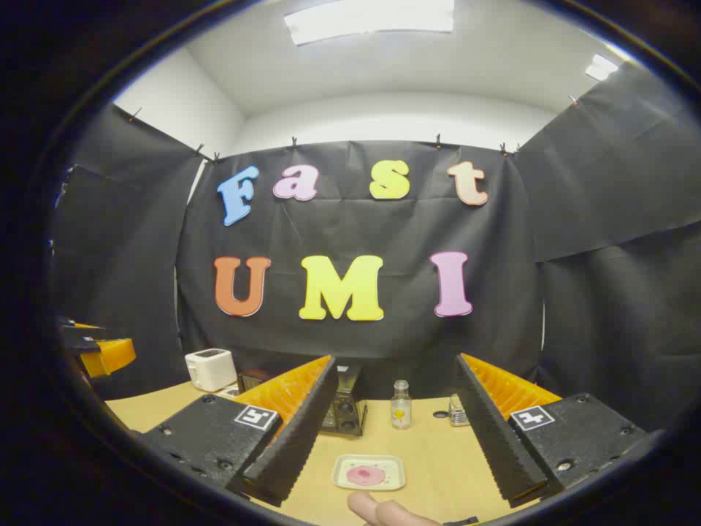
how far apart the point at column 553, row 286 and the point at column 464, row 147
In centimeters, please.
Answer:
98.0 cm.
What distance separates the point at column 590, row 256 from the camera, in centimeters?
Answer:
51.7 cm.
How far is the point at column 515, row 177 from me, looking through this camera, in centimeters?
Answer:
98.2 cm.
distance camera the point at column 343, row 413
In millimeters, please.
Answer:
483 mm.
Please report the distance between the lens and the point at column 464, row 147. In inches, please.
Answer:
42.9 in.
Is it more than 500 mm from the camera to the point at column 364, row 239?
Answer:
Yes.
